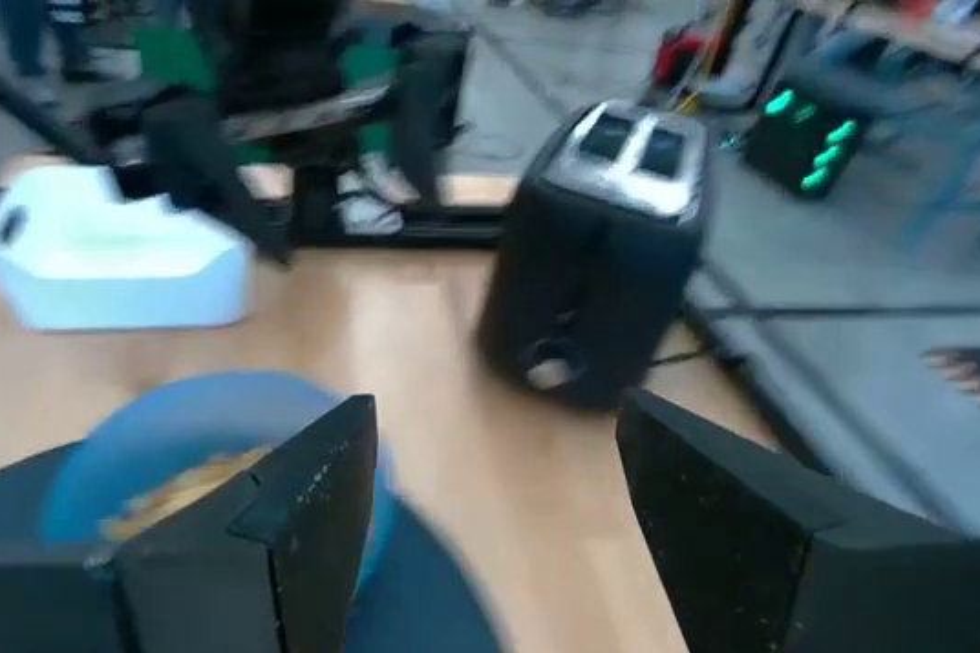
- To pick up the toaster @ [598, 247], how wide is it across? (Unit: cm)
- Measured across, the toaster @ [598, 247] comes to 13 cm.
